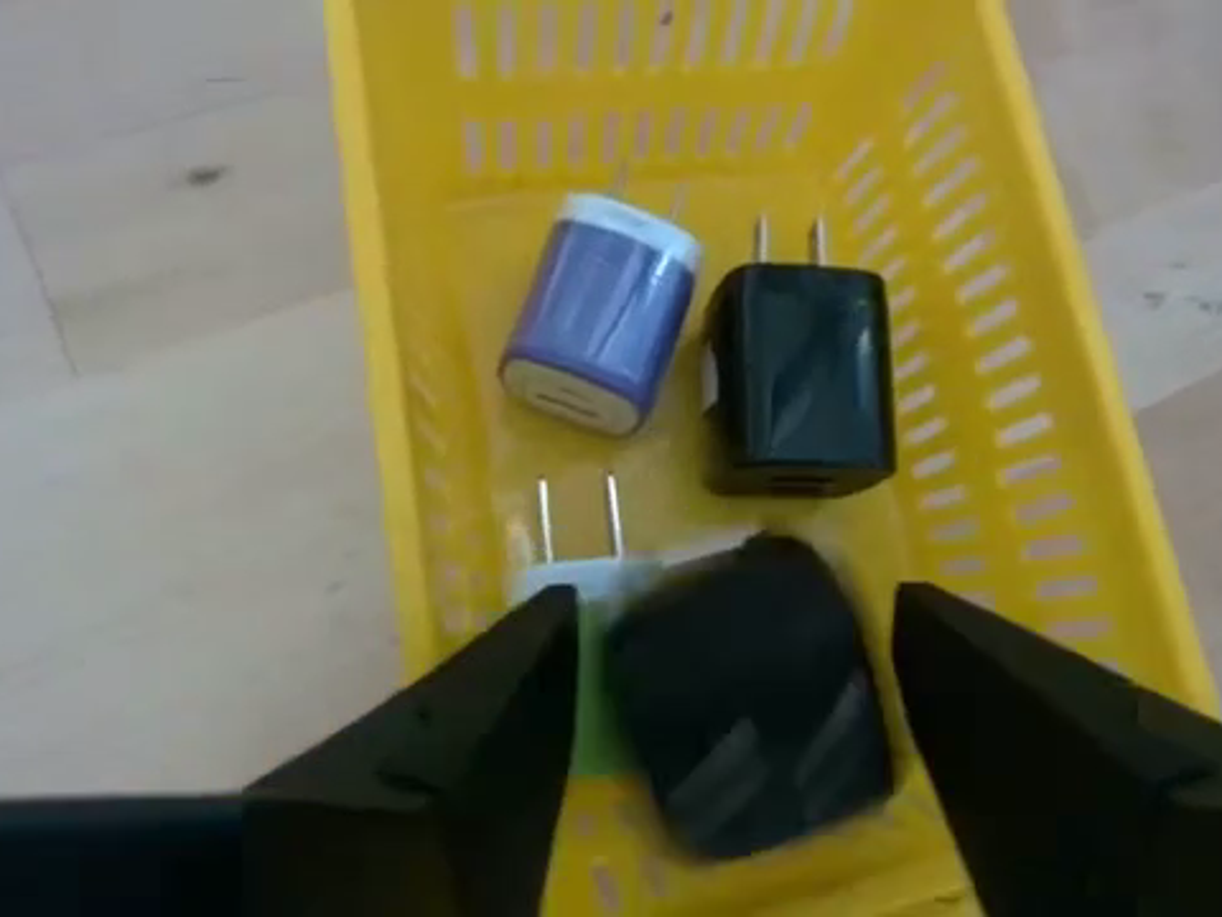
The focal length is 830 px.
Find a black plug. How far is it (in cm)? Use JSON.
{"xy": [803, 383], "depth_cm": 15.0}
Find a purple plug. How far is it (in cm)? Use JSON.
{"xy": [596, 312], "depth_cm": 14.9}
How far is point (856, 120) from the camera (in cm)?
17.5
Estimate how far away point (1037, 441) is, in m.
0.144
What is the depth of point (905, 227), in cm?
16.8
